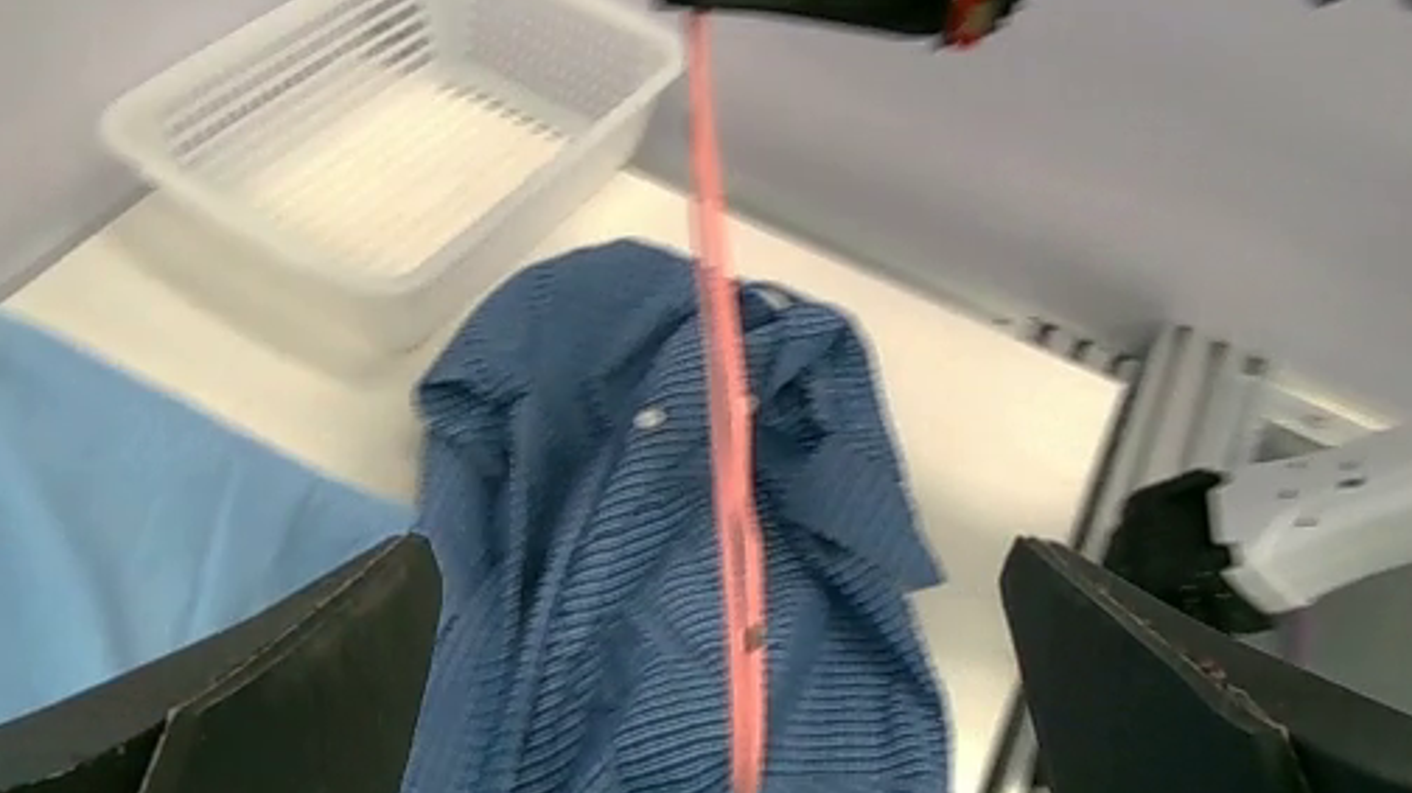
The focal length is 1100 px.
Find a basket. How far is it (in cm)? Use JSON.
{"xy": [376, 147], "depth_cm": 85.2}
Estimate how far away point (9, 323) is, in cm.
29.6
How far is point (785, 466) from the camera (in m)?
0.663
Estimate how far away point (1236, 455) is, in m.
0.773
